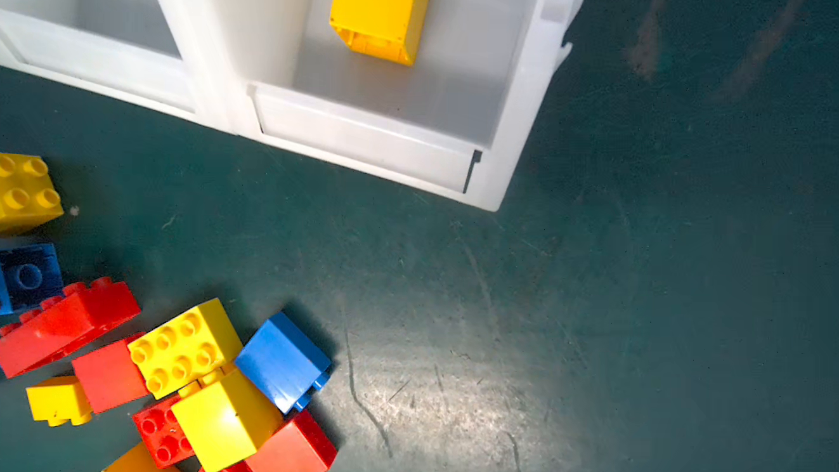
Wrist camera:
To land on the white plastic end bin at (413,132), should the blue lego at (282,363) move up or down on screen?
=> up
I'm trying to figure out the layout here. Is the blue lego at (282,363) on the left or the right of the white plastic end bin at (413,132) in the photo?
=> left
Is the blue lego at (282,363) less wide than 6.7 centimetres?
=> yep
